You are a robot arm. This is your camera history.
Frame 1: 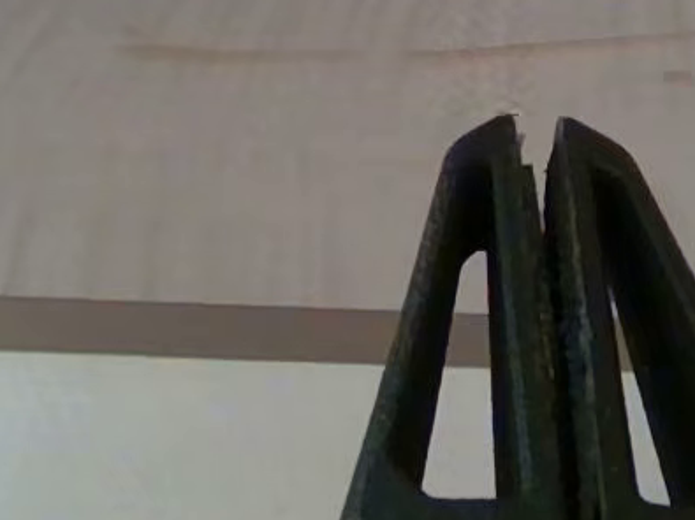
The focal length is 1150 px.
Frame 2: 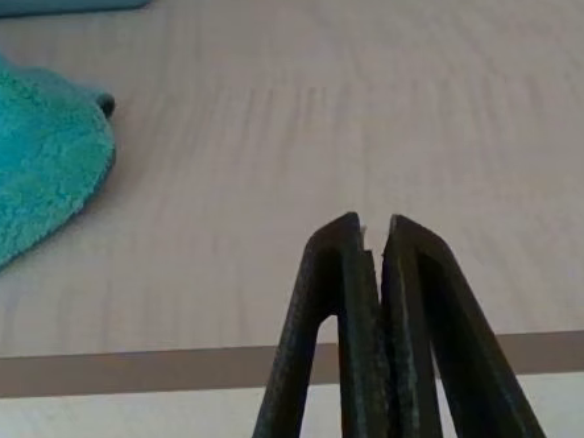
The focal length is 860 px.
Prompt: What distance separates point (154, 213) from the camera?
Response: 14.7 inches

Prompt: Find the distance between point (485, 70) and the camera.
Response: 18.1 inches

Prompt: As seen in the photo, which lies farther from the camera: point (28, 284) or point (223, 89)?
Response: Point (223, 89)

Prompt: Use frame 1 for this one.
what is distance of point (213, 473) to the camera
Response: 13.7 inches

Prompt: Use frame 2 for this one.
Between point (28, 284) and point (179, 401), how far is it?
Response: 3.1 inches

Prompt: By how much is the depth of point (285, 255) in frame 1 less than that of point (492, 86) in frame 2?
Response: 4.9 inches

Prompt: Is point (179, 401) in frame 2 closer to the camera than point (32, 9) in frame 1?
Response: Yep

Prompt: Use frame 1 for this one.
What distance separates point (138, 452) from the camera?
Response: 13.5 inches

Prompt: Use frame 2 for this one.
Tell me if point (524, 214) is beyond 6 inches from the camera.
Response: Yep

